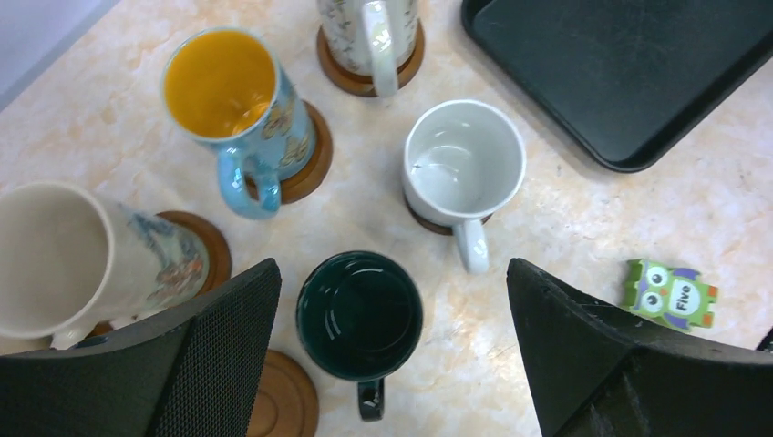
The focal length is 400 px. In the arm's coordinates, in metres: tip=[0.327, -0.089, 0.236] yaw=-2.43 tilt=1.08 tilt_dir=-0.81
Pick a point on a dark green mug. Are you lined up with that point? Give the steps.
Dark green mug: pixel (358, 311)
Spot straight below the gripper: (407, 284)
Error right in the picture ≈ -0.047 m
Error up in the picture ≈ -0.021 m
Picture right, in the arm's axes = (cos(yaw), sin(yaw)) = (cos(-2.43), sin(-2.43)) = (-0.757, -0.653)
Picture up, in the arm's axes = (-sin(yaw), cos(yaw)) = (0.653, -0.757)
Move = error right × picture right + error up × picture up = -0.047 × (-0.757, -0.653) + (-0.021) × (0.653, -0.757) = (0.022, 0.047) m
New position = tip + move = (0.327, -0.089) + (0.022, 0.047) = (0.349, -0.042) m
Distance to move = √(0.022² + 0.047²) = 0.052 m
Lined up (within 0.02 m)? 0.052 ≥ 0.02, so no
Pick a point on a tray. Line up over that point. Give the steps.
Tray: pixel (626, 66)
Spot straight below the gripper: (407, 284)
Error right in the picture ≈ 0.216 m
Error up in the picture ≈ 0.220 m
Picture right, in the arm's axes = (cos(yaw), sin(yaw)) = (cos(-2.43), sin(-2.43)) = (-0.757, -0.653)
Picture up, in the arm's axes = (-sin(yaw), cos(yaw)) = (0.653, -0.757)
Move = error right × picture right + error up × picture up = 0.216 × (-0.757, -0.653) + 0.220 × (0.653, -0.757) = (-0.020, -0.308) m
New position = tip + move = (0.327, -0.089) + (-0.020, -0.308) = (0.307, -0.397) m
Distance to move = √((-0.020)² + (-0.308)²) = 0.309 m
Lined up to begin with (within 0.02 m)? 0.309 ≥ 0.02, so no
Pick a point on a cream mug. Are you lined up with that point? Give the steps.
Cream mug: pixel (71, 259)
Spot straight below the gripper: (407, 284)
Error right in the picture ≈ -0.248 m
Error up in the picture ≈ 0.016 m
Picture right, in the arm's axes = (cos(yaw), sin(yaw)) = (cos(-2.43), sin(-2.43)) = (-0.757, -0.653)
Picture up, in the arm's axes = (-sin(yaw), cos(yaw)) = (0.653, -0.757)
Move = error right × picture right + error up × picture up = -0.248 × (-0.757, -0.653) + 0.016 × (0.653, -0.757) = (0.198, 0.150) m
New position = tip + move = (0.327, -0.089) + (0.198, 0.150) = (0.525, 0.061) m
Distance to move = √(0.198² + 0.150²) = 0.248 m
Lined up (within 0.02 m)? 0.248 ≥ 0.02, so no
